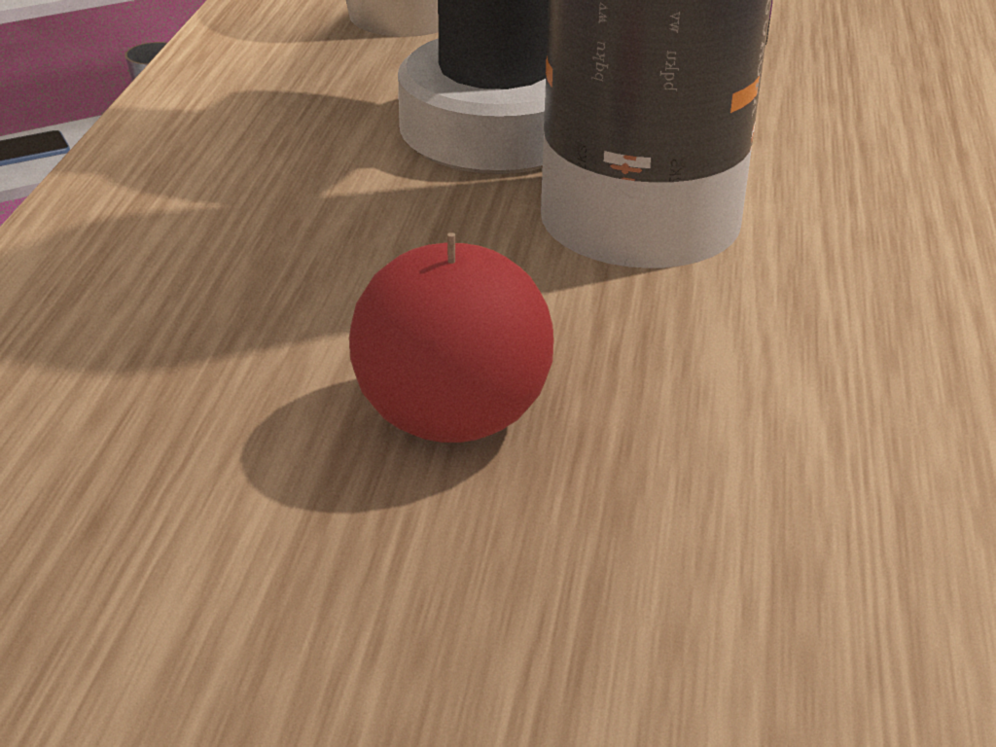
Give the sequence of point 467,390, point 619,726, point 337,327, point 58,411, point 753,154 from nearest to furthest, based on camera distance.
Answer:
1. point 619,726
2. point 467,390
3. point 58,411
4. point 337,327
5. point 753,154

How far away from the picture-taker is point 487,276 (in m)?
0.46

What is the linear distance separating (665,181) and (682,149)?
0.01 meters

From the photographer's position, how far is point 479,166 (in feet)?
2.13

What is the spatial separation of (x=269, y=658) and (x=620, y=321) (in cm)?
21.2

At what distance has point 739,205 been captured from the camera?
600 mm

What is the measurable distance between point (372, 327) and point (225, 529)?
8.0cm

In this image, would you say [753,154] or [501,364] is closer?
[501,364]

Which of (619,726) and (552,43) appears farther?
(552,43)

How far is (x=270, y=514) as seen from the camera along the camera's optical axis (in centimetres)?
46.2

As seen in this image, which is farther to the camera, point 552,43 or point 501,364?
point 552,43

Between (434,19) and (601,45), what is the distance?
0.26 meters

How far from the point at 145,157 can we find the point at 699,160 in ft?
0.87

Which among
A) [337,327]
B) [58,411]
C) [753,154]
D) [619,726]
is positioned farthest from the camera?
[753,154]

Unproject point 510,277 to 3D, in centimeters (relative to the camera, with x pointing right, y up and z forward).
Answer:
(0.4, 3.2, 46.9)

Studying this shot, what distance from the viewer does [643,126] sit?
55.3 centimetres

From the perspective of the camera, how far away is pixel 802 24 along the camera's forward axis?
2.649 feet

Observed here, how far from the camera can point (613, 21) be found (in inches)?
21.00

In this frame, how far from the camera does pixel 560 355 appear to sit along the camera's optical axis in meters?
0.54

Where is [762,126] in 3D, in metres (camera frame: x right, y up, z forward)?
(0.130, 0.121, 0.700)

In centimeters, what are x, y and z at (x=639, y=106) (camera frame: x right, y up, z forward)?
(5.5, 10.3, 54.9)

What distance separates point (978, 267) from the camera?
0.59 m

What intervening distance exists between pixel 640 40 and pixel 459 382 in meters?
0.16
